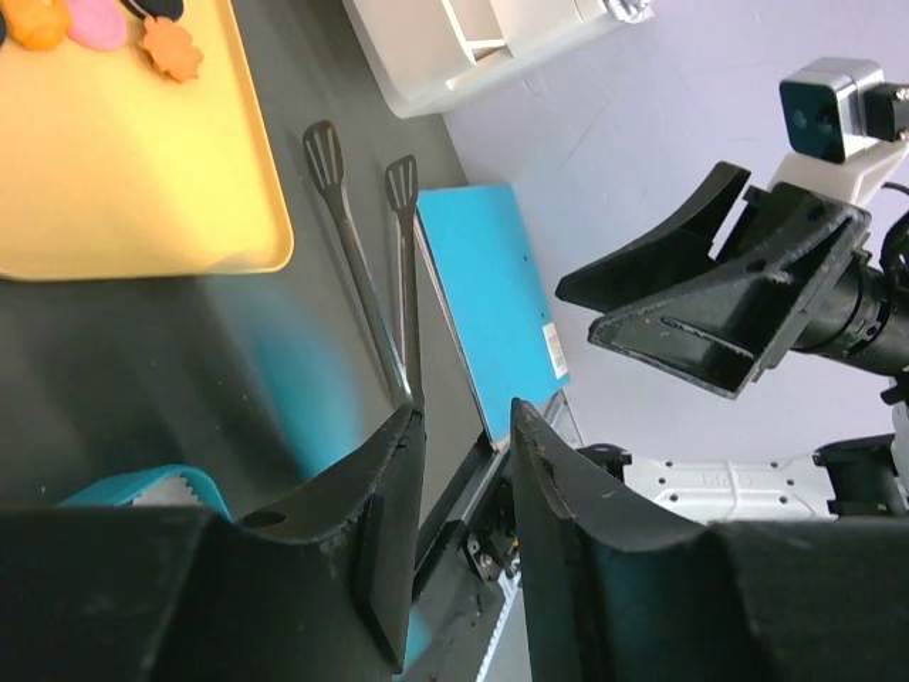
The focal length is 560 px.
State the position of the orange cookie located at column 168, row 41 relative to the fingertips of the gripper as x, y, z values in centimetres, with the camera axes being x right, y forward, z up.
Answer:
[-19.6, 21.6, 21.9]
